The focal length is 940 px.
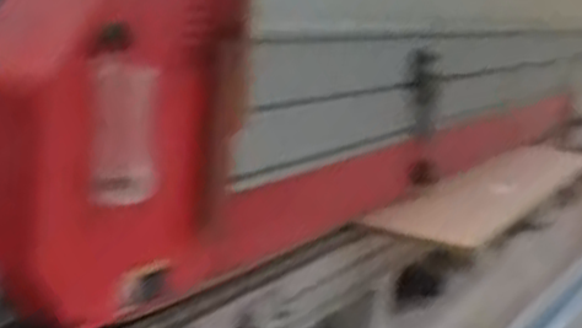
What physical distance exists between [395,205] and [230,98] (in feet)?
3.243

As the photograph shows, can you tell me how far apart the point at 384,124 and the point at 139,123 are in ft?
3.009

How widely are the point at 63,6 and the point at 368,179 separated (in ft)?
3.775

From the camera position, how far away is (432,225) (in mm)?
2073

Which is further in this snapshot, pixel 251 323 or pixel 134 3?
pixel 251 323

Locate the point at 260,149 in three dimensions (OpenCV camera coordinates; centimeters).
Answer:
(-6.3, -3.1, 198.0)

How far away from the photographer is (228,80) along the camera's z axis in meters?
1.099

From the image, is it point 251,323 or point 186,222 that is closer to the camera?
point 186,222

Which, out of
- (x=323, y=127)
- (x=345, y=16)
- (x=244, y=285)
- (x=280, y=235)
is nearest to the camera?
(x=244, y=285)

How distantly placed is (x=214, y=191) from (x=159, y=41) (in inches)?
7.69

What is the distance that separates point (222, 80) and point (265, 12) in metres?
0.644

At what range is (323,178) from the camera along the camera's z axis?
2.017 metres

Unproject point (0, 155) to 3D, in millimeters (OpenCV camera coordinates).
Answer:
(-295, -9, 963)

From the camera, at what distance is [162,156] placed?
110.3 centimetres

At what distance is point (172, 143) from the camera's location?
109.7 centimetres

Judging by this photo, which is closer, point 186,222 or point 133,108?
point 133,108

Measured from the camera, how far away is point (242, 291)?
1254 millimetres

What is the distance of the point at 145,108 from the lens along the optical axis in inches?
37.50

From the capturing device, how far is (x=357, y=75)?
1.735 m

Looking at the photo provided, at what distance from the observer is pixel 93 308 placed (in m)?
1.045

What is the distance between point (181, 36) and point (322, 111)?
0.816 m

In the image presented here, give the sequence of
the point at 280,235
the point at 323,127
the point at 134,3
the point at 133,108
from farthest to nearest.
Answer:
the point at 280,235, the point at 323,127, the point at 134,3, the point at 133,108

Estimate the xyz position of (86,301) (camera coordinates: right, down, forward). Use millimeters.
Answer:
(-225, 151, 1038)
